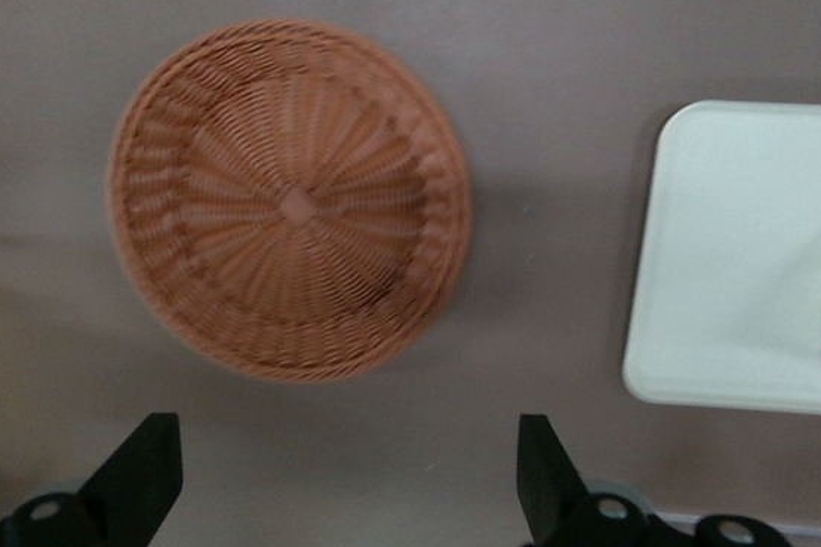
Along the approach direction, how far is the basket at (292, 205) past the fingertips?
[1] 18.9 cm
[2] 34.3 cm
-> 2
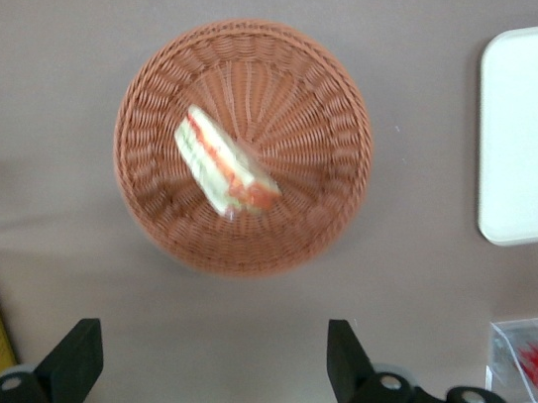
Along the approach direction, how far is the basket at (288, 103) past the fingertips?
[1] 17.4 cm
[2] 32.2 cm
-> 2
